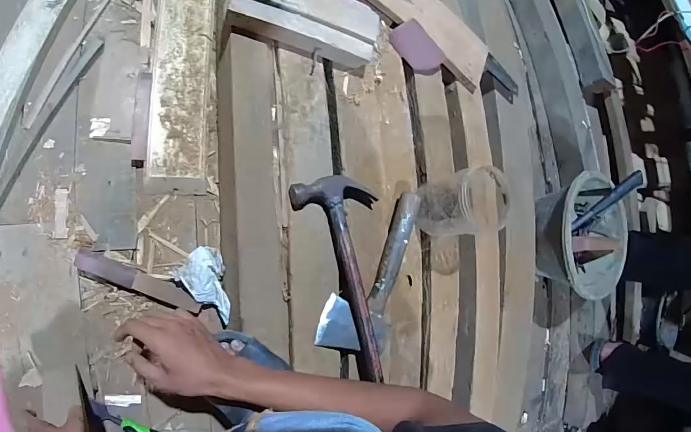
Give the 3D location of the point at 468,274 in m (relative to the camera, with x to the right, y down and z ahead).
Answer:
(0.232, 0.103, 0.716)

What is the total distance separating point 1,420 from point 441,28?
43.47 inches

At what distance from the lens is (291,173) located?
0.579 meters

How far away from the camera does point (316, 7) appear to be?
562 mm

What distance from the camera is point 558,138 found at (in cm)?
99.4

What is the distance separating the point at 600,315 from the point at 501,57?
718 mm

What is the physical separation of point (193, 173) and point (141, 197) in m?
0.096

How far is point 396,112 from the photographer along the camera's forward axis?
673mm

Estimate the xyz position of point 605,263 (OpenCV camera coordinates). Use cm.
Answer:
(67.3, 10.2, 85.9)

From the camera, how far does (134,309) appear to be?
56.6cm

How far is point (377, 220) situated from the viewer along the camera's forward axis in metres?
0.633

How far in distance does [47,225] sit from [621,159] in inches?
58.64

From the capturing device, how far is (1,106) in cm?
46.1

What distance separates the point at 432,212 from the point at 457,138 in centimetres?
19.6

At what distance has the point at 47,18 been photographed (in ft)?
1.645

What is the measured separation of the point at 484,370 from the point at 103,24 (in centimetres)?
98.1

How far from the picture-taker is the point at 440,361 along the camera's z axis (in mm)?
667

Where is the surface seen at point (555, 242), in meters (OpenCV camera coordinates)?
(0.482, 0.050, 0.817)
